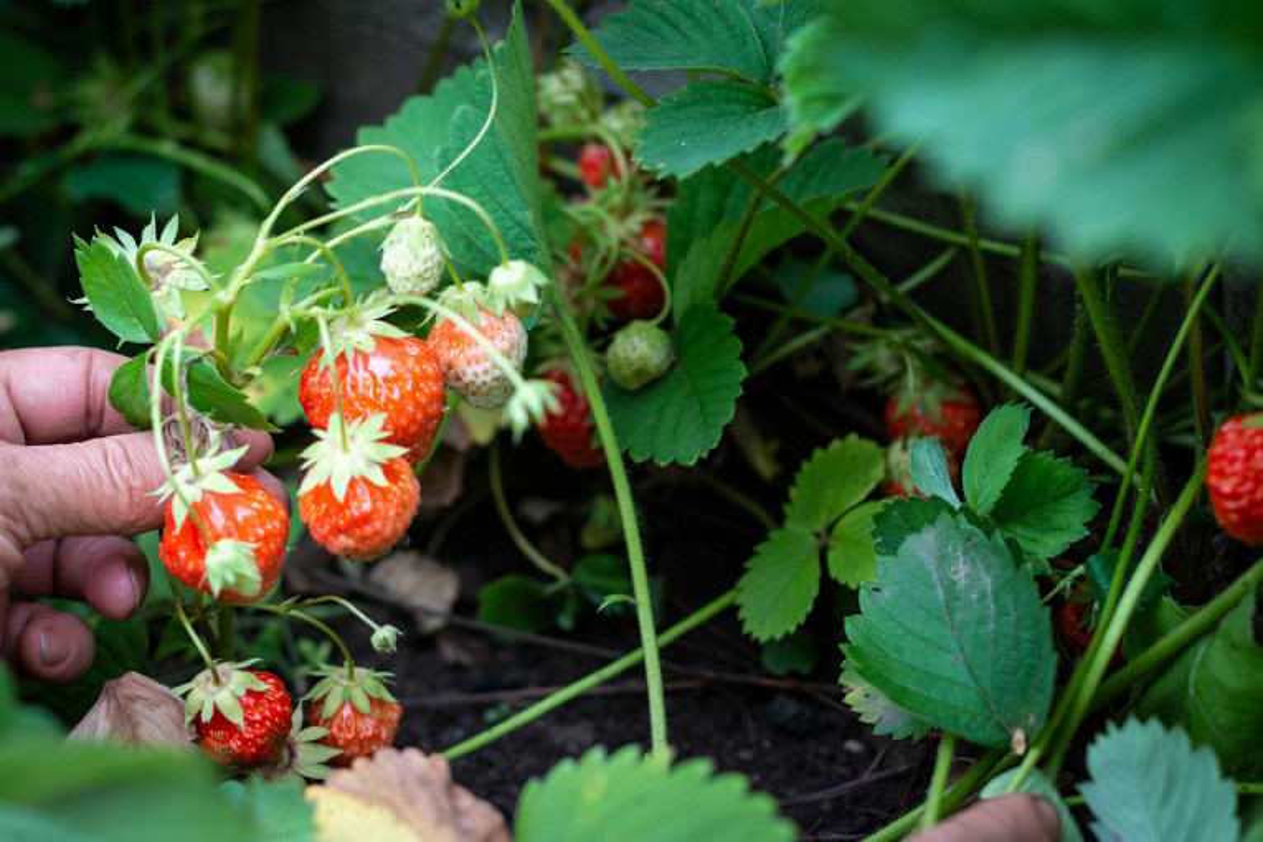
The thin green stalk near (626, 522) sits 0.345 meters from the camera.
In camera coordinates, the unripe white strawberry near (476, 357) has a depth of 0.312 meters.
Looking through the camera, the red ripe strawberry near (382, 390) is about 0.303 meters away.
The depth of point (648, 428) is 0.401 meters.
Between the small green strawberry near (413, 256) and point (1021, 154), the one that lies farther from the camera is the small green strawberry near (413, 256).
Measured from the camera, the green strawberry leaf near (956, 634) is 0.302 meters away.
The scene depth at point (1088, 193) is 0.207 meters.
